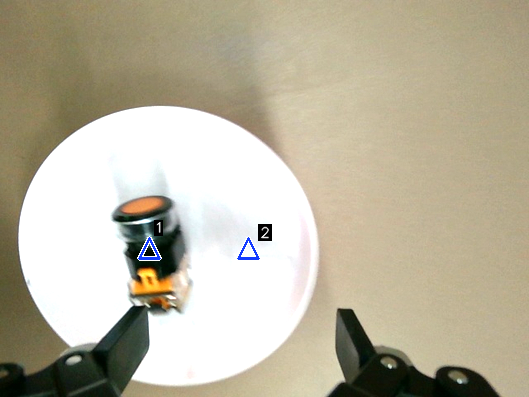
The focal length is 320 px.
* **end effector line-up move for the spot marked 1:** left by 5.6 centimetres; up by 3.0 centimetres
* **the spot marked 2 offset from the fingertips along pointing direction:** 5.9 centimetres
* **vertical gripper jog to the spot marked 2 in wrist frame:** up by 2.0 centimetres
